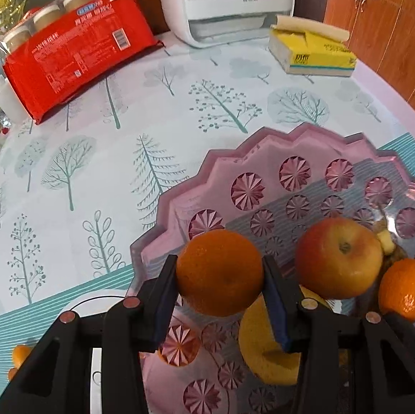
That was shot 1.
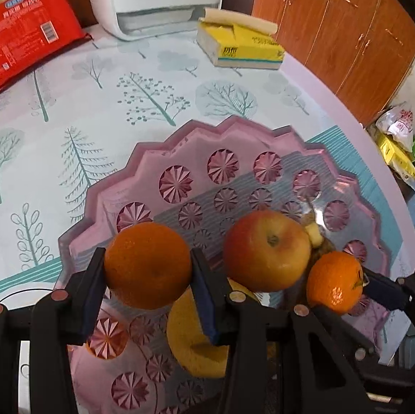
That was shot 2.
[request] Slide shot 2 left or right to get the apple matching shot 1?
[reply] Right
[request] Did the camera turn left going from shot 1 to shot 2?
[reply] No
